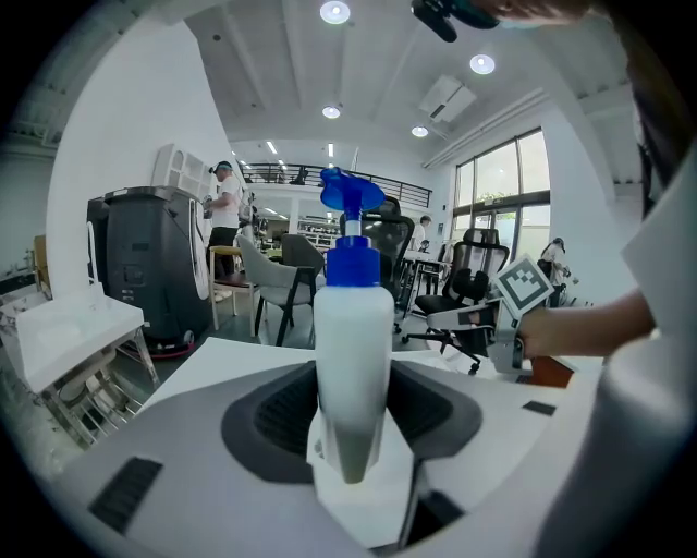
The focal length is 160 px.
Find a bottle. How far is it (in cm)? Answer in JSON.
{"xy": [354, 311], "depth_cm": 8.2}
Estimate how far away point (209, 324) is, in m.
1.099
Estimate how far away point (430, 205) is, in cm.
554.9
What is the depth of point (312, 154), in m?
5.140
